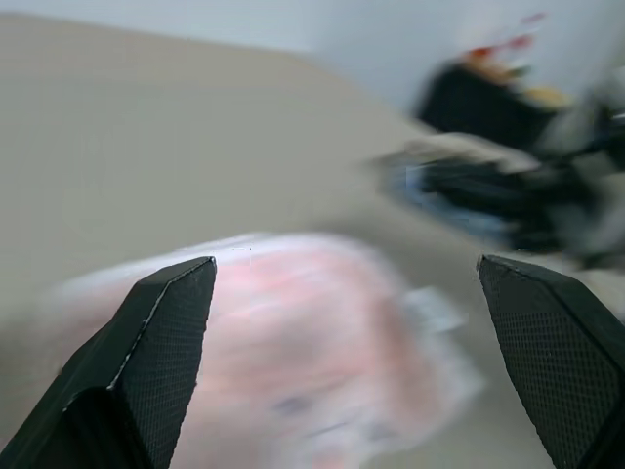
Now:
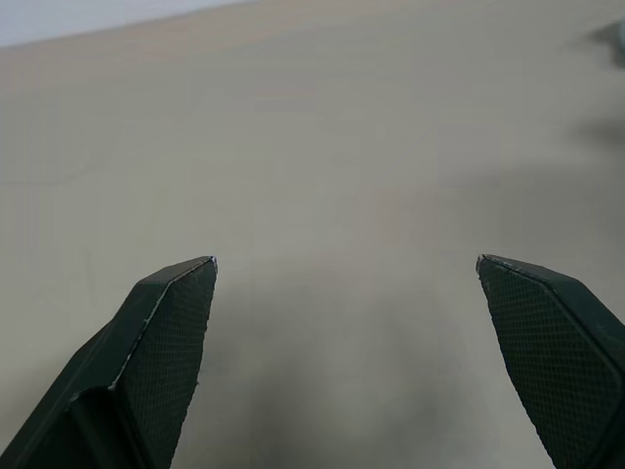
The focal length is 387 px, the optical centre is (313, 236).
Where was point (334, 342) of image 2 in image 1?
hidden
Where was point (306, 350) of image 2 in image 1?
hidden
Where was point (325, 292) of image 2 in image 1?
hidden
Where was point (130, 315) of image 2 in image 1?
on the gripper
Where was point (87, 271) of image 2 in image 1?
out of view
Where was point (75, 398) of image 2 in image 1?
on the gripper
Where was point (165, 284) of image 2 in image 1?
on the gripper
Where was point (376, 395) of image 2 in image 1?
hidden
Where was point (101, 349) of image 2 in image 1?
on the gripper
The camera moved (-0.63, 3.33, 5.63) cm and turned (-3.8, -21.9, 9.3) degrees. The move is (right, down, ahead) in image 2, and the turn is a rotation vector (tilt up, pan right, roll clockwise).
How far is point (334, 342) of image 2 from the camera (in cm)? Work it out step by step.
In image 1: hidden, so can't triangulate
Estimated depth ≈ 12.7 cm
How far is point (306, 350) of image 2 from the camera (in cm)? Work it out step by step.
In image 1: hidden, so can't triangulate
Estimated depth ≈ 12.4 cm
